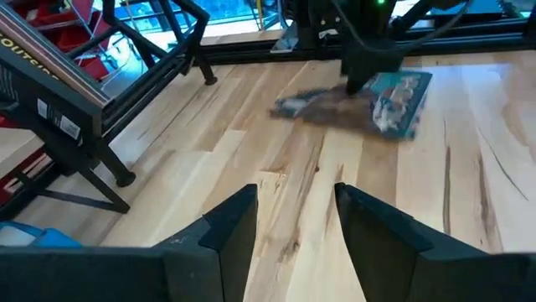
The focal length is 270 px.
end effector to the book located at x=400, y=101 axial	31 centimeters
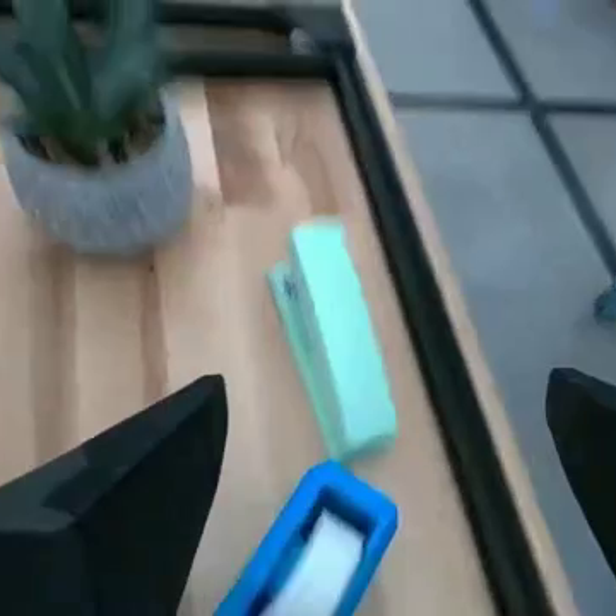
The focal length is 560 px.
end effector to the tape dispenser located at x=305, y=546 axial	8 centimeters
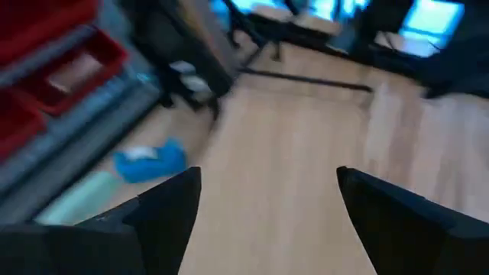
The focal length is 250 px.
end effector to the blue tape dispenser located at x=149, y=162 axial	29 centimeters
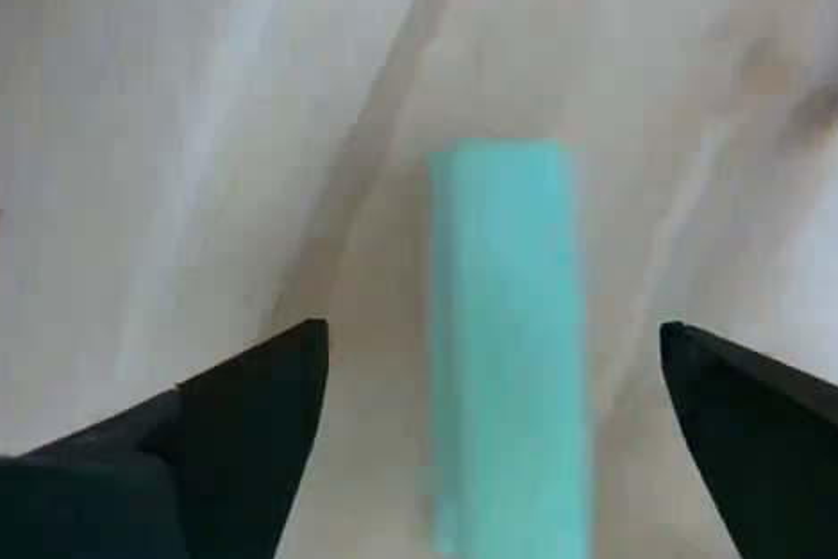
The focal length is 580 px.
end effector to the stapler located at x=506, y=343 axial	5 centimeters
